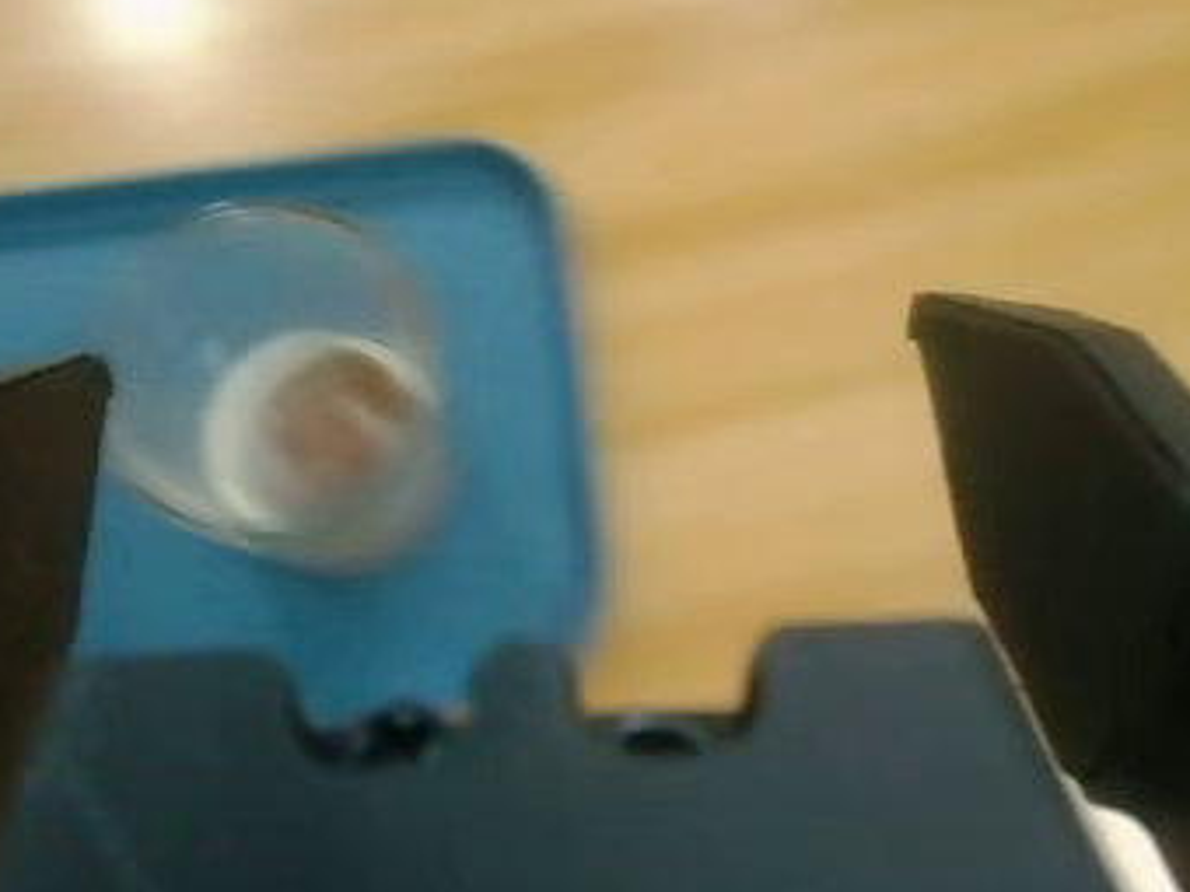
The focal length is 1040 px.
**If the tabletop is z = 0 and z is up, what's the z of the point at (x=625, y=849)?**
Roughly 234 mm.

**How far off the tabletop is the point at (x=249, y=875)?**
Roughly 236 mm.

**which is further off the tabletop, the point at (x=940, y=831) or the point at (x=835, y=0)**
The point at (x=940, y=831).

